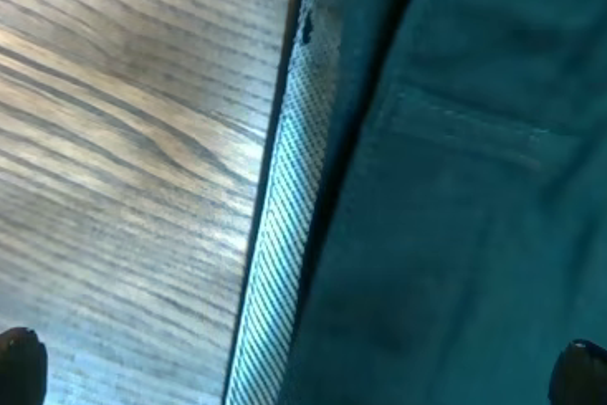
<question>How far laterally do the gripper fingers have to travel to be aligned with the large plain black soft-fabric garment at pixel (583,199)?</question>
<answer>right 0.095 metres</answer>
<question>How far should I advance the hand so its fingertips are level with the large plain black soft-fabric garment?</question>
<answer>0.086 metres</answer>
